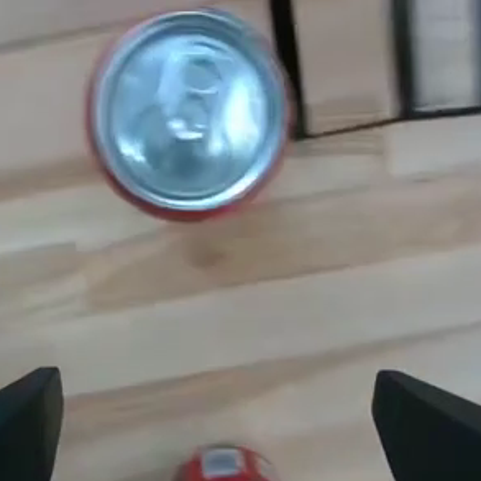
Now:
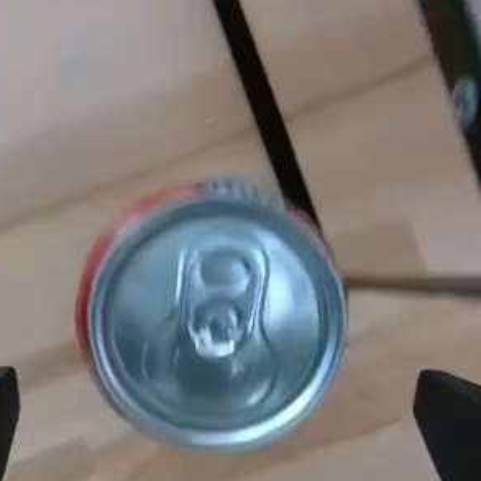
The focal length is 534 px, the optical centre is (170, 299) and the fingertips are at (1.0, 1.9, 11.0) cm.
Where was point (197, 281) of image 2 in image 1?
[180, 82]
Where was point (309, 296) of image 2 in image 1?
[259, 106]
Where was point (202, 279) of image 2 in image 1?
[184, 81]
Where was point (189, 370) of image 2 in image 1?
[168, 150]
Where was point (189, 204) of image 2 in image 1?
[181, 15]
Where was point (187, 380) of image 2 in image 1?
[166, 158]
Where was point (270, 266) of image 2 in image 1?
[232, 79]
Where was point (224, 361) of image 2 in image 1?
[194, 146]
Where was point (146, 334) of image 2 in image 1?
[139, 118]
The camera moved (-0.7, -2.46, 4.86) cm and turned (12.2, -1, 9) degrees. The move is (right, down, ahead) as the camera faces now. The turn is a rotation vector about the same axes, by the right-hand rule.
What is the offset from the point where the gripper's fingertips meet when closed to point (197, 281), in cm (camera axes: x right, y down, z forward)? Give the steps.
In image 1: (180, 82)
Lens distortion: small
Without the rotation = (180, 82) rotated by (-12.2, 1, -9) degrees = (165, 206)
Disparity in y = 206 - 281 = -75 px
Pixels from centre = 206 - 299 = -93 px
Depth = (focal length × move down - pixels from centre × move ahead) / disparity = (534 × (-2.46) - (-93) × 4.86) / (-75) = (-1313.64 - (-451.98)) / (-75) = -861.66 / (-75) = 11.5 cm
Right of the camera = (x - centre x) × depth / focal length = (197 - 170) × 11.5 / 534 = 0.6 cm
Down from the camera = (y - centre y) × depth / focal length = (281 - 299) × 11.5 / 534 = -0.4 cm
From the fingertips = (right, down, depth) - fingertips = (0.6, -0.4, 11.5) - (1.0, 1.9, 11.0) = (-0.4, -2.3, 0.5) cm
Between the fingers? no
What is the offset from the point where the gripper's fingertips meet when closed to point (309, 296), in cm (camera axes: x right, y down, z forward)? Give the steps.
In image 1: (259, 106)
Lens distortion: small
Without the rotation = (259, 106) rotated by (-12.2, 1, -9) degrees = (242, 215)
Disparity in y = 215 - 296 = -81 px
Pixels from centre = 215 - 299 = -84 px
Depth = (focal length × move down - pixels from centre × move ahead) / disparity = (534 × (-2.46) - (-84) × 4.86) / (-81) = (-1313.64 - (-408.24)) / (-81) = -905.4 / (-81) = 11.2 cm
Right of the camera = (x - centre x) × depth / focal length = (309 - 170) × 11.2 / 534 = 2.9 cm
Down from the camera = (y - centre y) × depth / focal length = (296 - 299) × 11.2 / 534 = -0.1 cm
From the fingertips = (right, down, depth) - fingertips = (2.9, -0.1, 11.2) - (1.0, 1.9, 11.0) = (1.9, -2.0, 0.2) cm
Between the fingers? maybe
